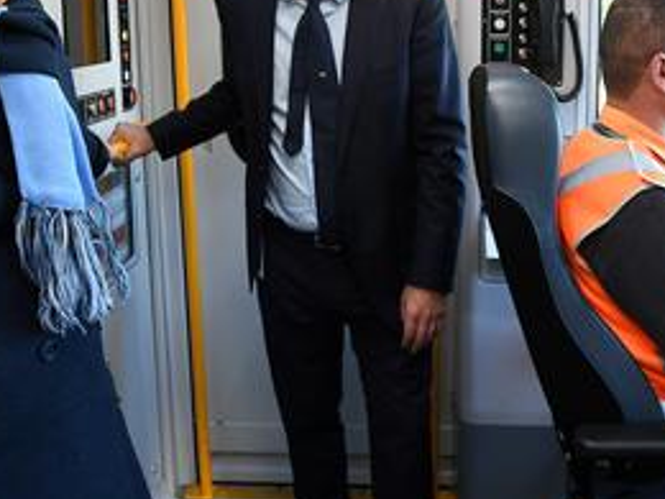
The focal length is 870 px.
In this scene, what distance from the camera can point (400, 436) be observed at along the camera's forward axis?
6.70 ft

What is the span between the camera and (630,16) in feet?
5.24

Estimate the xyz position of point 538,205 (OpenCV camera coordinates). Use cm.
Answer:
(36, -8, 150)

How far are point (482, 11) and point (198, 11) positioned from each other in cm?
89

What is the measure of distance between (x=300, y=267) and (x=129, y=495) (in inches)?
31.9

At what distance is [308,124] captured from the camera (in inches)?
77.5

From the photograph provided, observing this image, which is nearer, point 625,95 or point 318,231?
point 625,95

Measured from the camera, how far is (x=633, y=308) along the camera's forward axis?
1.48m

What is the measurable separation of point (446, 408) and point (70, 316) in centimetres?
189

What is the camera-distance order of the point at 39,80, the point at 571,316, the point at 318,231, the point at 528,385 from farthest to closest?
the point at 528,385 > the point at 318,231 > the point at 571,316 > the point at 39,80

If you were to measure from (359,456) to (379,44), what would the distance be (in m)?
1.55

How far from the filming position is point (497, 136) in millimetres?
1523

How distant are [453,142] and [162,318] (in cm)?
130

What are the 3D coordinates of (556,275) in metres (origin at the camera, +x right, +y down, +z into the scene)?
(0.38, 0.04, 1.49)

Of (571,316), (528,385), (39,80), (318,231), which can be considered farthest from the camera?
(528,385)

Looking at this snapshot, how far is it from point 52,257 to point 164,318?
5.55 feet

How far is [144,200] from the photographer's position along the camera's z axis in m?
2.67

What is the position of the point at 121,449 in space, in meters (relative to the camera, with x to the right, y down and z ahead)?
(-0.32, 0.30, 1.37)

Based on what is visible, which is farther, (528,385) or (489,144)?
(528,385)

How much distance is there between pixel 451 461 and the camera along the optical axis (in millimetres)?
2935

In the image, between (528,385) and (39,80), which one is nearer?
(39,80)

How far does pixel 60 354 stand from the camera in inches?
49.5

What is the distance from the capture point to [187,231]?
8.88 feet
